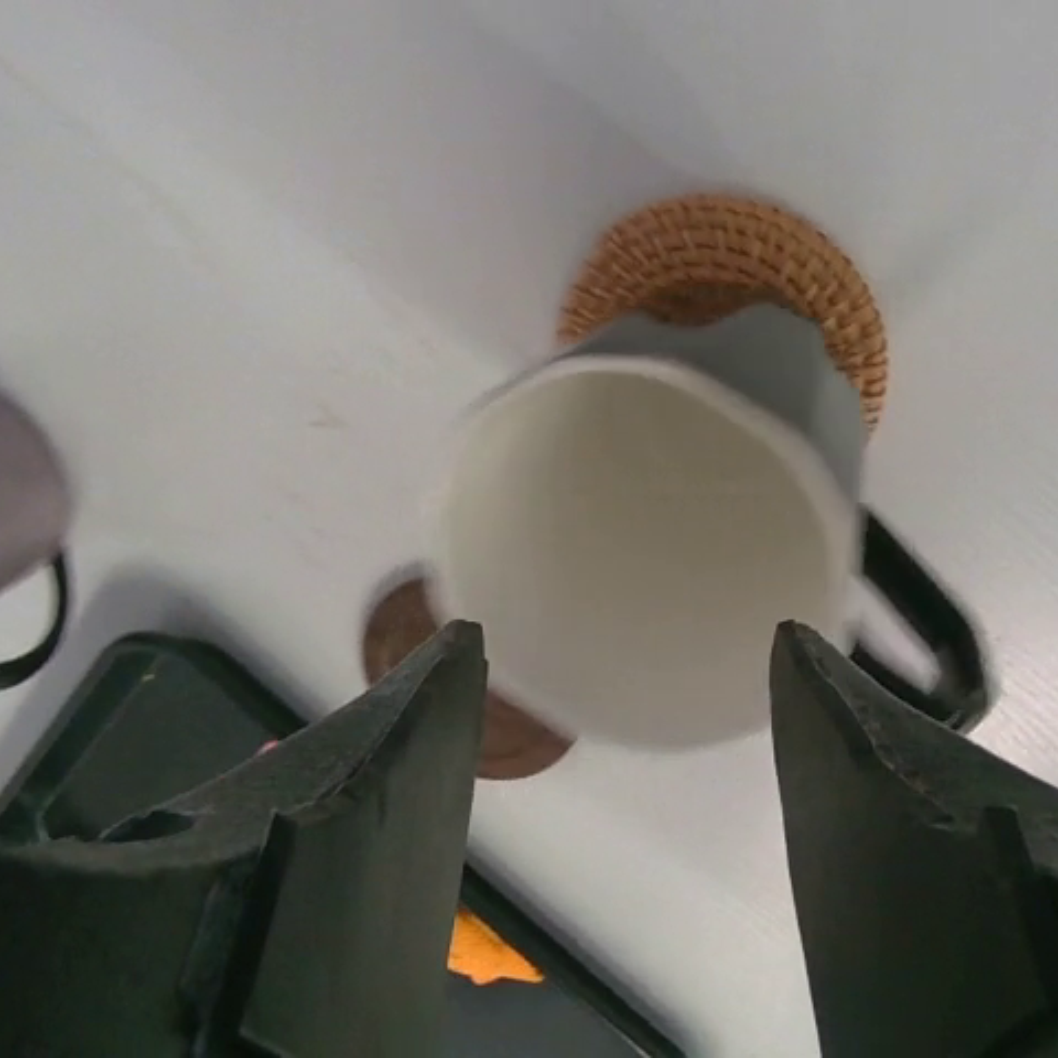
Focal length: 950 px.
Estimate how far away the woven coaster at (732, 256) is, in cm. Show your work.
Real size ~ 8.5 cm
Edge pixels: (591, 254), (883, 332)
Apparent size = sqrt((883 - 591)**2 + (332 - 254)**2) = 302 px
Depth = focal length * real size / apparent size = 950 * 8.5 / 302 = 26.7 cm
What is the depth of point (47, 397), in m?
0.36
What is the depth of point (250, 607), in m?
0.38
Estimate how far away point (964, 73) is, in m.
0.23
